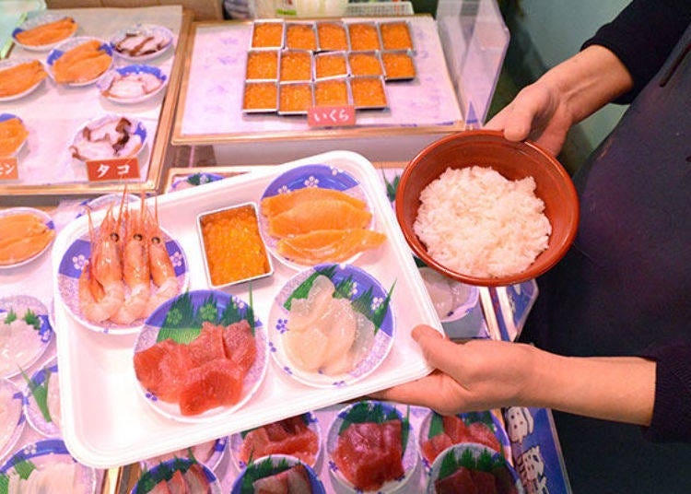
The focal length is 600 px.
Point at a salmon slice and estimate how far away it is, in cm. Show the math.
Pixel: (329, 245)
Endpoints: (278, 252), (385, 238)
Size in the image = √((385 − 278)² + (252 − 238)²) = 108 px
Actual size ≈ 9.0 cm
Distance = focal length × actual size / size in the image = 600 × 9.0 / 108 = 50.0 cm
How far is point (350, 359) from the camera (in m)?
0.449
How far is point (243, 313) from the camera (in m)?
0.474
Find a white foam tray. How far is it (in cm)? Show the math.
Pixel: (111, 367)
Endpoints: (64, 408), (406, 245)
Size in the image = √((406 − 64)² + (408 − 245)²) = 379 px
Actual size ≈ 28.4 cm
Distance = focal length × actual size / size in the image = 600 × 28.4 / 379 = 45.0 cm
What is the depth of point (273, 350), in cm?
45.3
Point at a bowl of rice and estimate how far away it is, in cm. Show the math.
Pixel: (487, 207)
Endpoints: (397, 191), (576, 226)
Size in the image = √((576 − 397)² + (226 − 191)²) = 182 px
Actual size ≈ 14.6 cm
Distance = focal length × actual size / size in the image = 600 × 14.6 / 182 = 48.1 cm
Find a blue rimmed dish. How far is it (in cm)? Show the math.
Pixel: (193, 320)
Endpoints: (200, 290), (206, 419)
Size in the image = √((206 − 200)² + (419 − 290)²) = 129 px
Actual size ≈ 10.2 cm
Distance = focal length × actual size / size in the image = 600 × 10.2 / 129 = 47.4 cm
